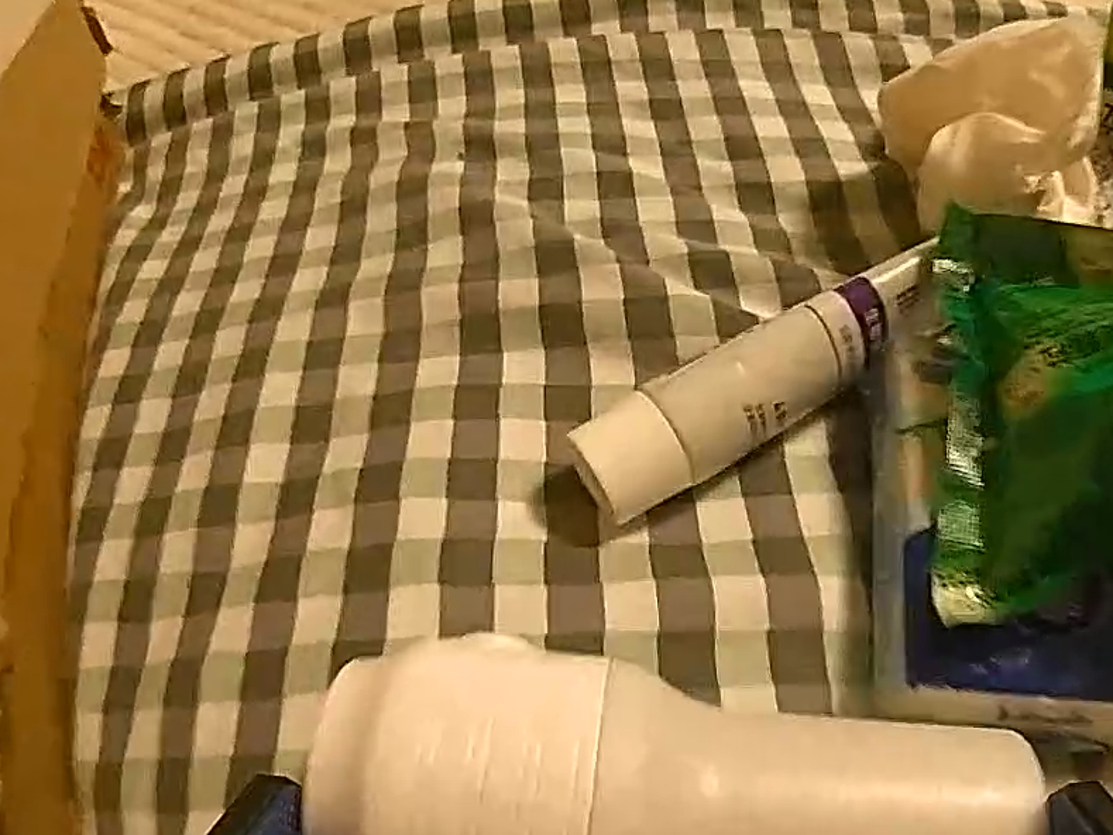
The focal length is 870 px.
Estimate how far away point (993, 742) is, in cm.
11.0
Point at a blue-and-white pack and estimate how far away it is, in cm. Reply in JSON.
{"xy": [1019, 659], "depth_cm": 12.7}
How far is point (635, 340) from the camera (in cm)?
17.8
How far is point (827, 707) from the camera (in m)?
0.14
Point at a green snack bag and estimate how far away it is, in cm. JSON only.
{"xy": [1089, 404], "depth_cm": 12.2}
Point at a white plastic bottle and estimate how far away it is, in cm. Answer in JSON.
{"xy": [665, 821], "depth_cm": 9.7}
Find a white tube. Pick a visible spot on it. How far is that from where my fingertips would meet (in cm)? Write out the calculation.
Where the fingertips would meet: pixel (673, 764), depth ≈ 13.1 cm
White tube: pixel (744, 397), depth ≈ 15.2 cm
Ahead = object depth - fingertip depth = 15.2 - 13.1 = 2.1 cm
Right of the fingertips ≈ 1.2 cm
Down from the fingertips ≈ -5.9 cm
Straight-line distance = sqrt(ahead^2 + right^2 + down^2) = sqrt(2.1^2 + 1.2^2 + (-5.9)^2) = 6.4 cm
